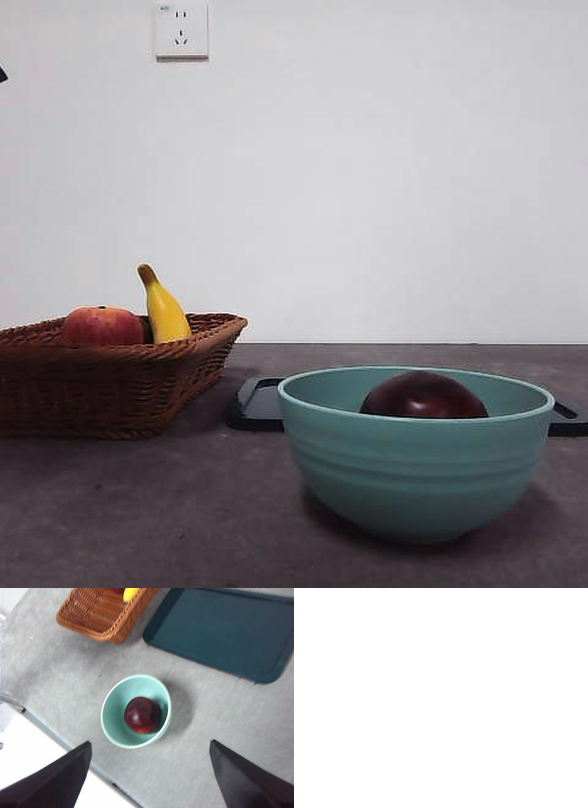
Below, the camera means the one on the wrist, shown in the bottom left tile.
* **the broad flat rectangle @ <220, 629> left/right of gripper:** right
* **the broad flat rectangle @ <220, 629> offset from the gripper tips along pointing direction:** 29 cm
